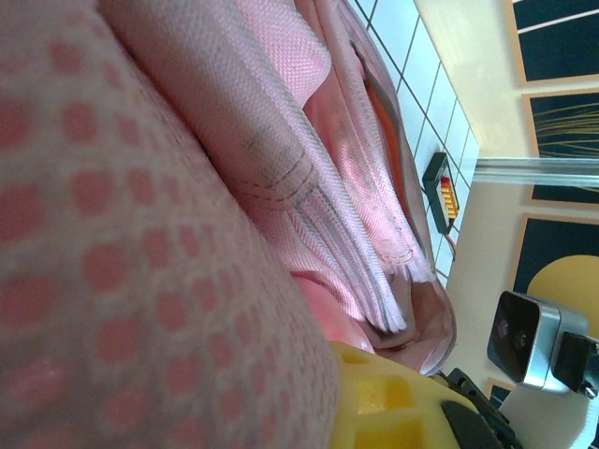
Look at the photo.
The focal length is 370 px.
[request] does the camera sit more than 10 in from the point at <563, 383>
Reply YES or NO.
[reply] NO.
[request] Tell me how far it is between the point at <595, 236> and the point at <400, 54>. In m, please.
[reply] 0.550
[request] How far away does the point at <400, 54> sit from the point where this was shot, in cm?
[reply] 48.5
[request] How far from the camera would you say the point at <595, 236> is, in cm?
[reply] 70.7
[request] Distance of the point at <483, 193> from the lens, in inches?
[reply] 33.4
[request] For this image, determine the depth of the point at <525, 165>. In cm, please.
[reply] 79.1
